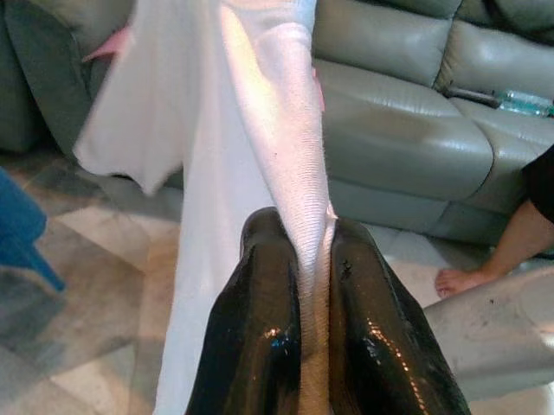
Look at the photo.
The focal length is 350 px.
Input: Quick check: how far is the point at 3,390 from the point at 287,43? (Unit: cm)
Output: 93.3cm.
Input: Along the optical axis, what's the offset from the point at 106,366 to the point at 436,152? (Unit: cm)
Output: 15.3cm.
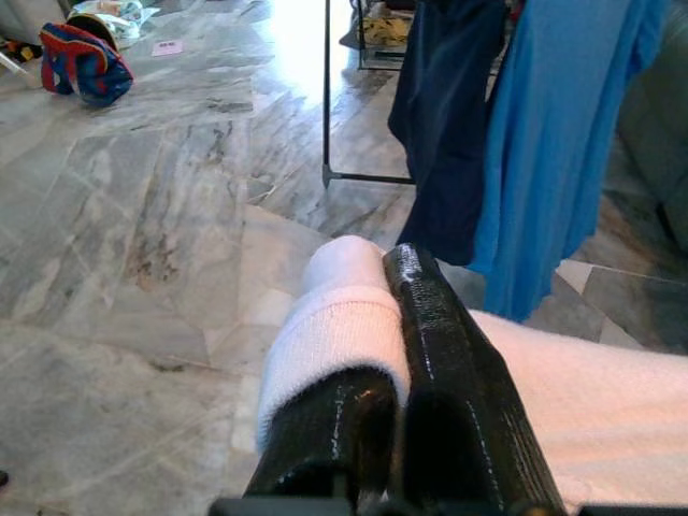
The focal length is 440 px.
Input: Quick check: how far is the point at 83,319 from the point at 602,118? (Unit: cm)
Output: 114.4cm.
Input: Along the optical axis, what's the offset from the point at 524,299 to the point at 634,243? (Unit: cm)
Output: 29.9cm.
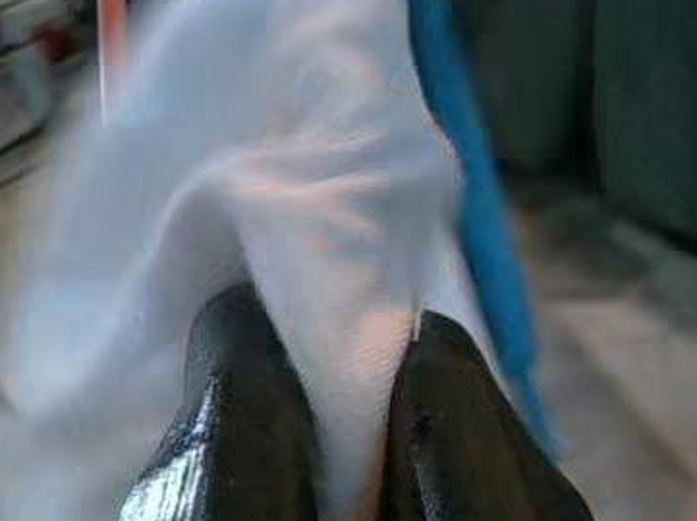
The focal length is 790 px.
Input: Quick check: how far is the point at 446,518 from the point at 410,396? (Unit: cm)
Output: 1.1cm.
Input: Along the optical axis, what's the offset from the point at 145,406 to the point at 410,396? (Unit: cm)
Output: -4.0cm.
